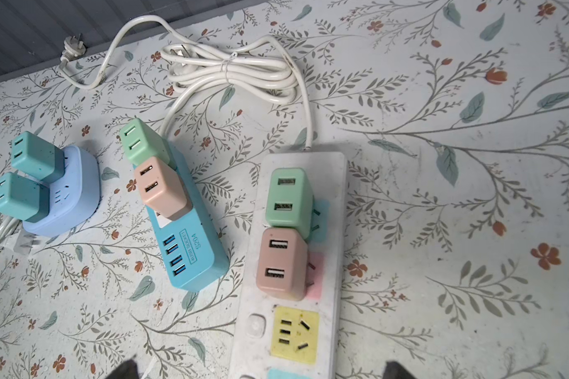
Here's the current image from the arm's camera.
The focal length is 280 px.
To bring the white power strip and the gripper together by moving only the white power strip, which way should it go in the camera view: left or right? left
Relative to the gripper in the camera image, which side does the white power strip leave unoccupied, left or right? left
